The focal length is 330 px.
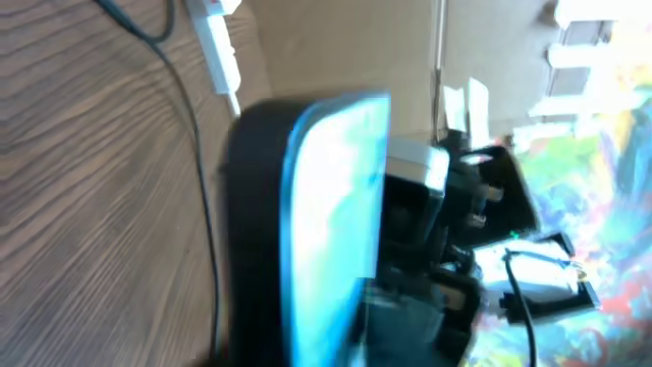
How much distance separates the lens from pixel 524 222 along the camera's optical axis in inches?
7.98

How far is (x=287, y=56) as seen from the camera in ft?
2.662

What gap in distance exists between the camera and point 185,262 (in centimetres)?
32.9

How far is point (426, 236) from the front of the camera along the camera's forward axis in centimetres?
14.6

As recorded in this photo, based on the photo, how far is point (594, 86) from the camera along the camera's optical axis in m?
0.903

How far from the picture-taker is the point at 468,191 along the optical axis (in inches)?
7.95

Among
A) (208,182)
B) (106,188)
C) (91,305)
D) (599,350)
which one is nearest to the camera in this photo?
(91,305)

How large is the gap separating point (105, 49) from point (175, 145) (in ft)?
0.357

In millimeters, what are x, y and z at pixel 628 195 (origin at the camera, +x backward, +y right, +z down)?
(-1119, 1030, 36)

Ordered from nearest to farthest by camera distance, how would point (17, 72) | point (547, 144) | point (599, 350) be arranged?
point (17, 72) < point (547, 144) < point (599, 350)

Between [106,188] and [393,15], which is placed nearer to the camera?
[106,188]

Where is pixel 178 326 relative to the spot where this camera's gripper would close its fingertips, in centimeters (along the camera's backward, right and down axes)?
(-20.6, -13.5, 9.6)

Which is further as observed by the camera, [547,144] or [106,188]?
[547,144]

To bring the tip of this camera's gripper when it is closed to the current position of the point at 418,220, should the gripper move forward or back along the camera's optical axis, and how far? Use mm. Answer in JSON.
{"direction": "forward", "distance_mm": 44}

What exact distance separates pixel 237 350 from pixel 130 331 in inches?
9.22

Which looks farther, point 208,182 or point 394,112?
point 394,112

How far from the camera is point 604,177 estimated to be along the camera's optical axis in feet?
3.534

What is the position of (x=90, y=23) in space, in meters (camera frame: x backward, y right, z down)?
(-0.236, -0.171, -0.116)

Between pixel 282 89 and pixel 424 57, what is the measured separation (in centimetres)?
36.7

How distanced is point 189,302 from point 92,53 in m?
0.232

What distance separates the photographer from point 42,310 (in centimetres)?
17.6

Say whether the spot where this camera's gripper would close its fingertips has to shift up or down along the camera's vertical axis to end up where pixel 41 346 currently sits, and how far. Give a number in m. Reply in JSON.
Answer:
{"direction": "down", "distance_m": 0.052}

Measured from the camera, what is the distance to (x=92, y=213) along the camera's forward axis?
0.218m

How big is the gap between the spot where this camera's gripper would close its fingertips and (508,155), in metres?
0.168

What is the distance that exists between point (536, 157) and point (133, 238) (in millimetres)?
1121

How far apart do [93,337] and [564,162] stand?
1244 mm

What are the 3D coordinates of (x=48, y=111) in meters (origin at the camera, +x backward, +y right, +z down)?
(-0.194, -0.165, -0.043)
